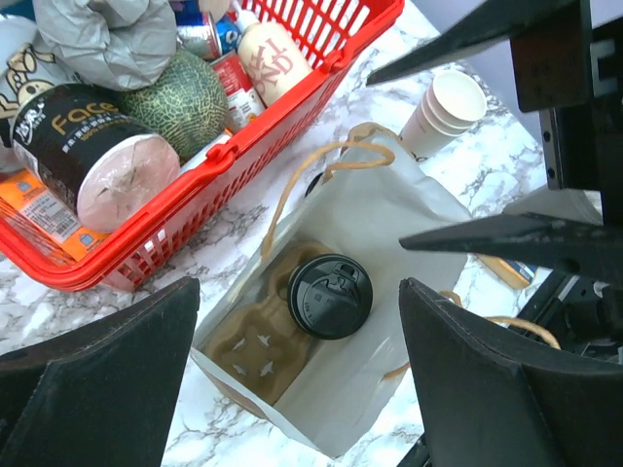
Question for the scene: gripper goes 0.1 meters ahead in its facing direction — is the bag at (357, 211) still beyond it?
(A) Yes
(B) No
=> (A) Yes
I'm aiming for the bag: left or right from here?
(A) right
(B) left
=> (A) right
